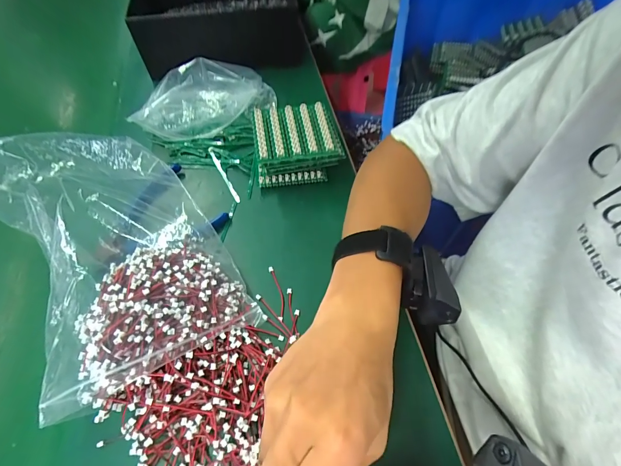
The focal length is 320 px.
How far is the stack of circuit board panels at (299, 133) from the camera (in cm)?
38.0
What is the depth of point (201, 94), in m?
0.383
